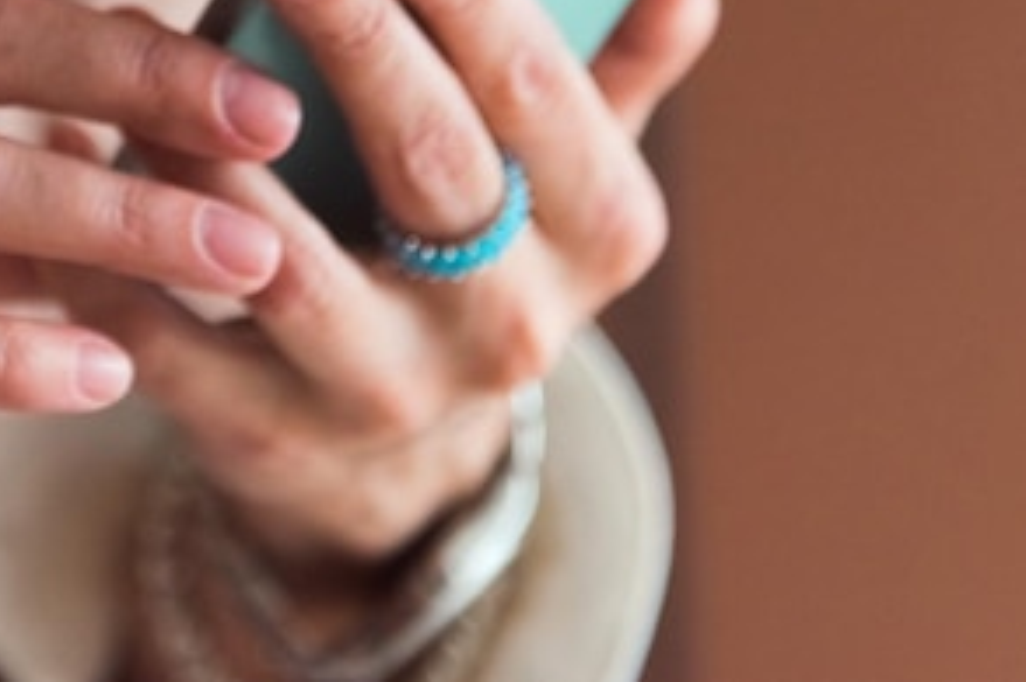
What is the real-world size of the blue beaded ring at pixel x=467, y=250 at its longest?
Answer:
2.2 centimetres.
